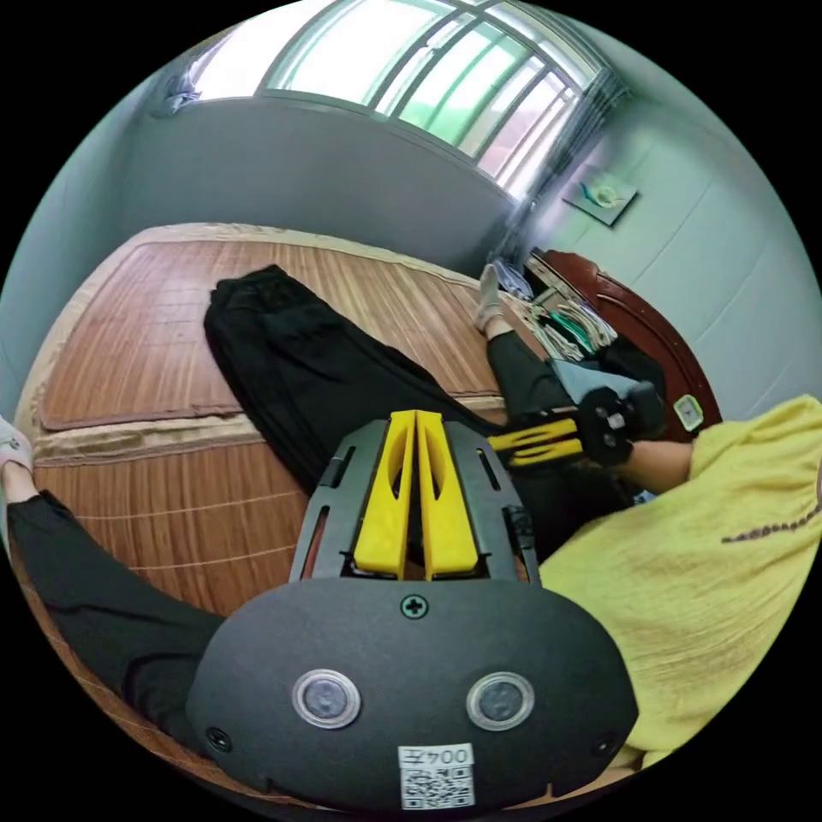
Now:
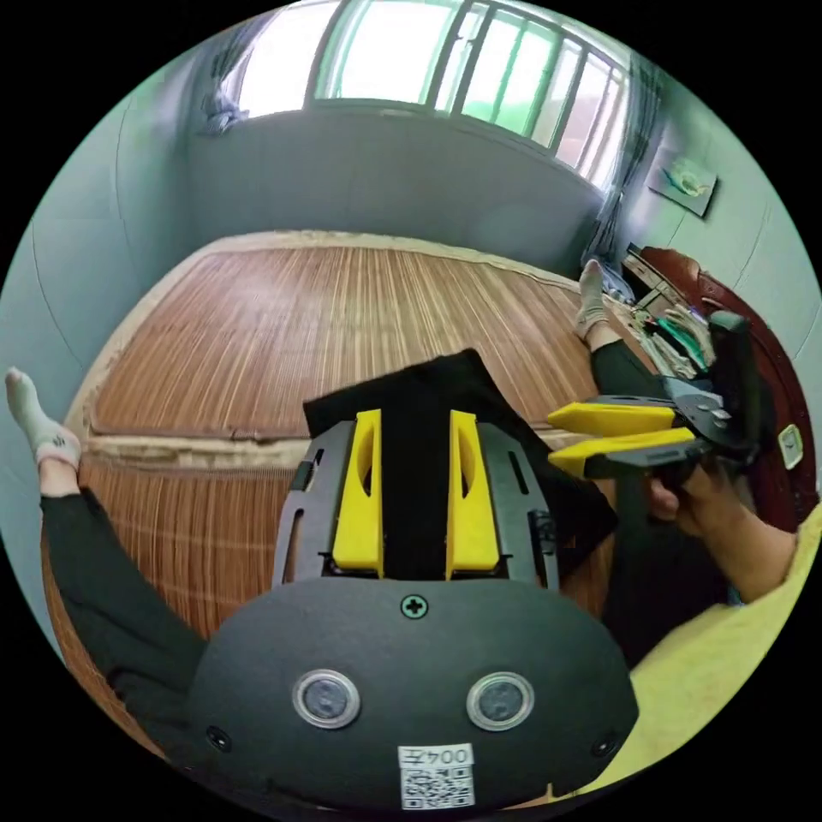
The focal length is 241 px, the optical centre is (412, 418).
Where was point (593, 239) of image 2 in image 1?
[500, 242]
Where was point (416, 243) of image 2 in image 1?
[337, 242]
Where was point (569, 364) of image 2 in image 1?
[469, 351]
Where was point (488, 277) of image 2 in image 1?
[400, 276]
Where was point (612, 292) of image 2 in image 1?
[512, 290]
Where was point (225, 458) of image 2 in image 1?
[192, 432]
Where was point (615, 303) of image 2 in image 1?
[513, 299]
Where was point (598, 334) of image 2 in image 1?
[493, 326]
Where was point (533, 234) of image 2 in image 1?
[444, 236]
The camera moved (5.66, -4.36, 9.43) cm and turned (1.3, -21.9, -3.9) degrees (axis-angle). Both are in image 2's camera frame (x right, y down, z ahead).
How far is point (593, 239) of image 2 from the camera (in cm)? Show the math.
Same point in image 1: (500, 242)
Lens distortion: too large to triangulate
Depth by eye ≈ 129.8 cm
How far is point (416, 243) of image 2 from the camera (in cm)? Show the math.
Same point in image 1: (337, 242)
Lens distortion: too large to triangulate
Depth by eye ≈ 82.7 cm
